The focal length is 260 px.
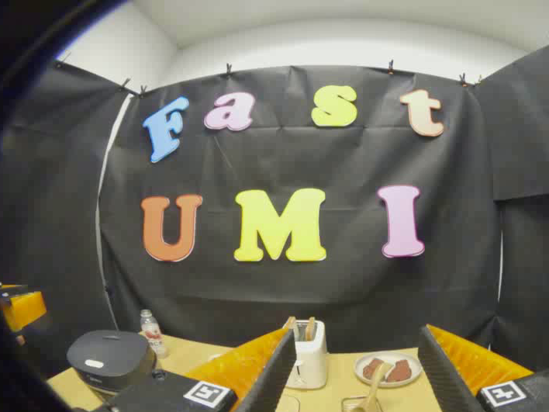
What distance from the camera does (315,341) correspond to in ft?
1.784

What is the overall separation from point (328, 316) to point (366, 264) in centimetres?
27.2

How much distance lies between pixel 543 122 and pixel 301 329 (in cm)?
125.3

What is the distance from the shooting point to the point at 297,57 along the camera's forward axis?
1202mm

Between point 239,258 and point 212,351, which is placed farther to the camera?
point 239,258

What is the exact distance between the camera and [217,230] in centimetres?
99.4

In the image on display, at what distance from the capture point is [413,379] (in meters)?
0.417

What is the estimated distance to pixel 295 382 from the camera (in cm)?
48.2

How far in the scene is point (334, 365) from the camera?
0.603 m

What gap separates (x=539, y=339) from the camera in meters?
0.355

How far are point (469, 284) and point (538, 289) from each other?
0.306 meters

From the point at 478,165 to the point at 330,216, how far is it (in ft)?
2.414

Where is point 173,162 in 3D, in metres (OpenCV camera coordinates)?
(-0.488, -0.235, 1.087)

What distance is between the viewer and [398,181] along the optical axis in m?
0.909

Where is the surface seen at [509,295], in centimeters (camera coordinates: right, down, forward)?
(91.2, 39.3, 58.8)

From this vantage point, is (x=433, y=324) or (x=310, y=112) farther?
(x=310, y=112)

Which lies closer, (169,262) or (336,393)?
(336,393)
